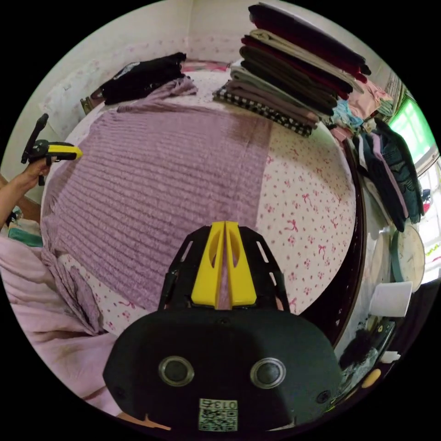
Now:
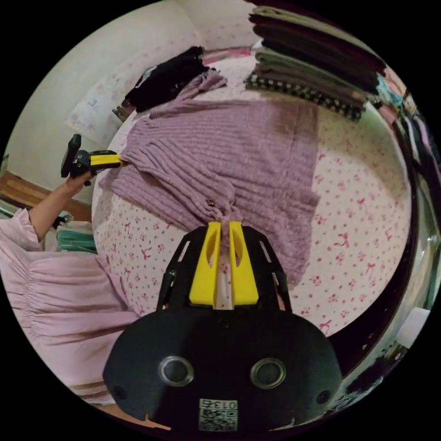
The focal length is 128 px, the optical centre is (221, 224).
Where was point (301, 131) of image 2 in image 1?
[256, 137]
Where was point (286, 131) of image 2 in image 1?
[243, 136]
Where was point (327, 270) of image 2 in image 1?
[282, 251]
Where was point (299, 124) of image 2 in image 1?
[255, 132]
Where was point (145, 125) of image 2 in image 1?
[111, 117]
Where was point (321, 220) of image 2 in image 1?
[271, 209]
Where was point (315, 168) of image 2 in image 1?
[265, 168]
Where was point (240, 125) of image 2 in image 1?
[203, 128]
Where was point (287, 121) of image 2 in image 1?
[244, 129]
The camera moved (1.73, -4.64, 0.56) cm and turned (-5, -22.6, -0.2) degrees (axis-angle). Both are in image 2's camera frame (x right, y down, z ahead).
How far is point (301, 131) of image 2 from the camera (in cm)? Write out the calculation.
Match in image 1: (256, 137)
Lens distortion: too large to triangulate
Depth by eye ~ 23.0 cm
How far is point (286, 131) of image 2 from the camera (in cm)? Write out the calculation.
Match in image 1: (243, 136)
Lens distortion: too large to triangulate
Depth by eye ~ 24.0 cm
